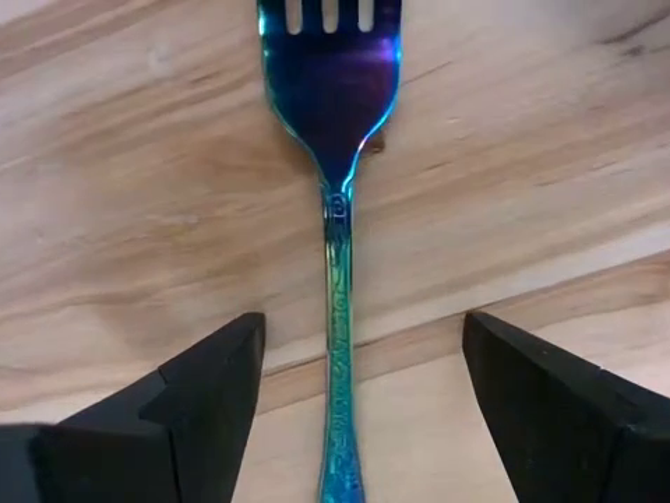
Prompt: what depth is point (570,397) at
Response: 6.9 cm

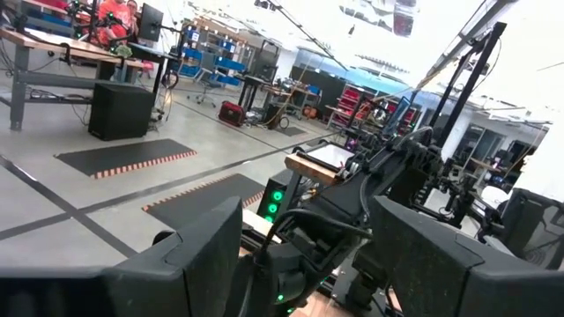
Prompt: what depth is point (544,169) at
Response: 373.0 cm

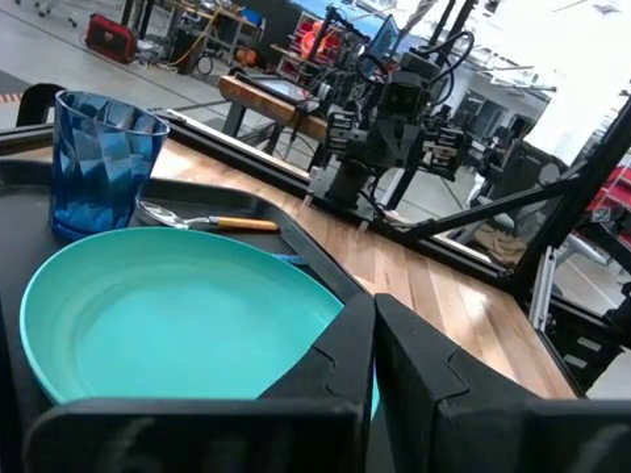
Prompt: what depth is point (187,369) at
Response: 28.8 cm

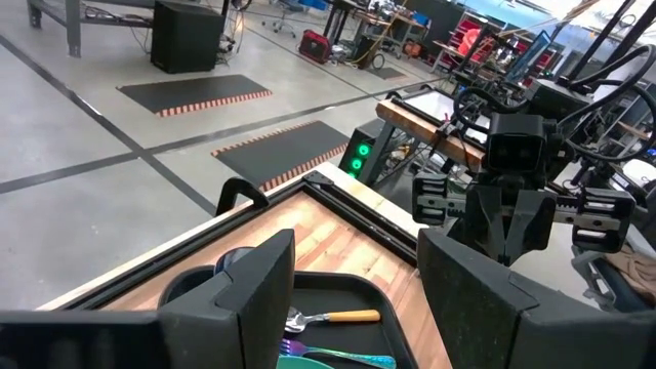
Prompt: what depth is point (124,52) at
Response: 320.6 cm

